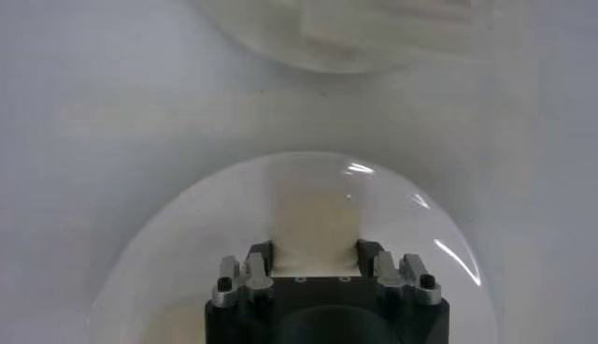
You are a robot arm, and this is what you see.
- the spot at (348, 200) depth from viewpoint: 24.7 cm
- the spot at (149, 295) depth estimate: 21.9 cm
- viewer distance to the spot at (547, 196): 29.6 cm
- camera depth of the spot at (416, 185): 27.2 cm
